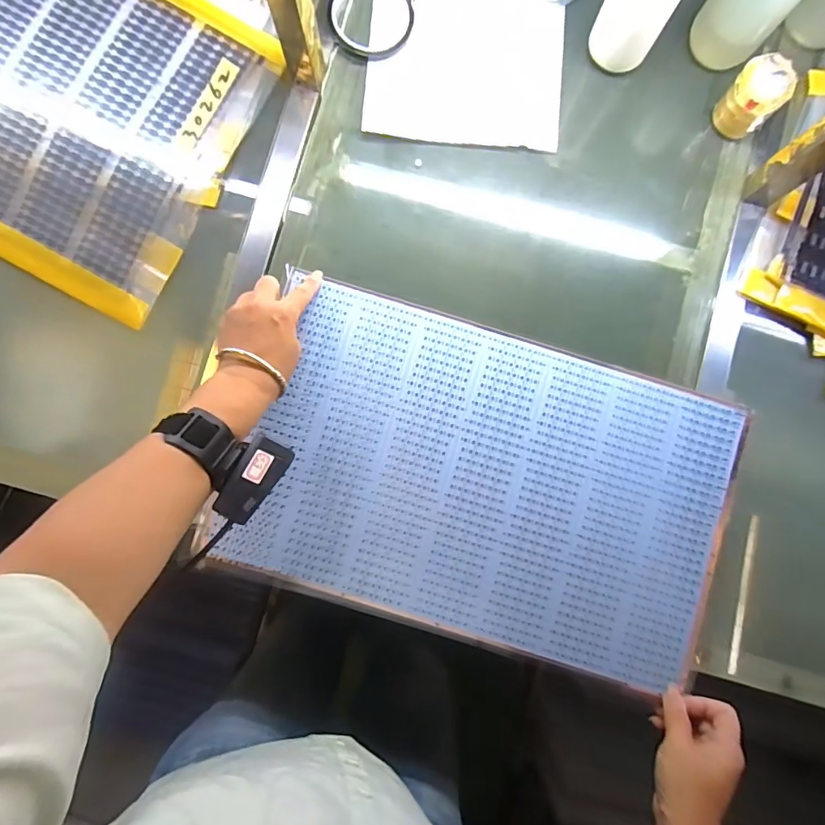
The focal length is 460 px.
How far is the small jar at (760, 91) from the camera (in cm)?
47.6
